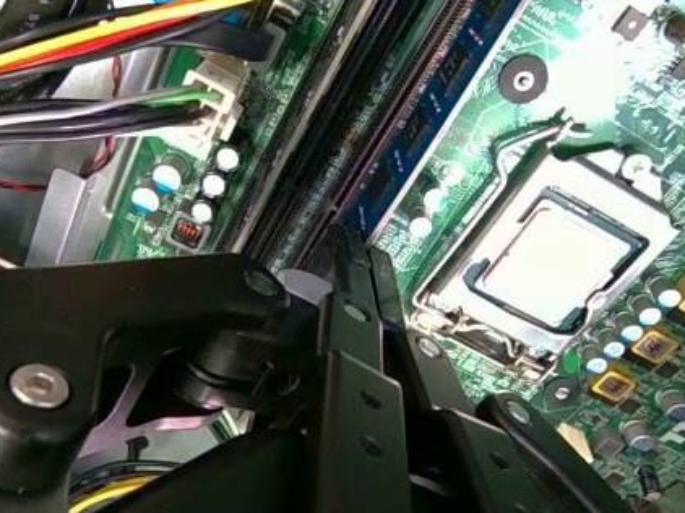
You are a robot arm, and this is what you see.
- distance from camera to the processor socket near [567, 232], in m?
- Around 0.177m.
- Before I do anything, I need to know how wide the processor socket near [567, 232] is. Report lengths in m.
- Best guess: 0.066m.
